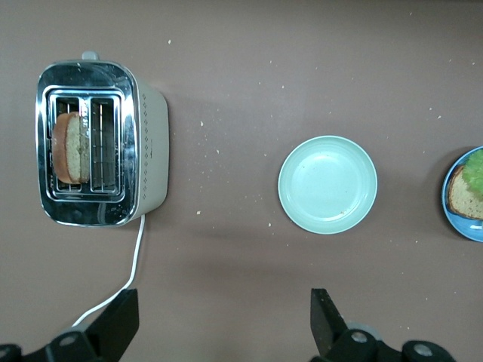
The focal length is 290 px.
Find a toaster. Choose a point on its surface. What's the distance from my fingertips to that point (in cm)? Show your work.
Where the fingertips would meet: at (225, 294), depth ~ 16.4 cm
Toaster: at (123, 113), depth ~ 42.3 cm
Forward = object depth - fingertip depth = 42.3 - 16.4 = 25.9 cm
Right of the fingertips ~ -16.5 cm
Down from the fingertips ~ -16.5 cm
Straight-line distance = sqrt(forward**2 + right**2 + down**2) = sqrt(25.9**2 + (-16.5)**2 + (-16.5)**2) = 34.9 cm
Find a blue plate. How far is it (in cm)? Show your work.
Pixel: (327, 179)
Edge pixels: (278, 185), (376, 185)
Apparent size = 376 - 278 = 98 px
True size ~ 19.6 cm
Distance from the camera = focal length * true size / apparent size = 290 * 19.6 / 98 = 58.0 cm
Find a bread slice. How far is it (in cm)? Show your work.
Pixel: (71, 157)
Edge pixels: (70, 112), (70, 183)
Apparent size = 183 - 112 = 71 px
True size ~ 9.9 cm
Distance from the camera = focal length * true size / apparent size = 290 * 9.9 / 71 = 40.4 cm
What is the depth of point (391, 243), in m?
0.611
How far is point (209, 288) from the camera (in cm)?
62.9
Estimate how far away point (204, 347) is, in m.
0.641
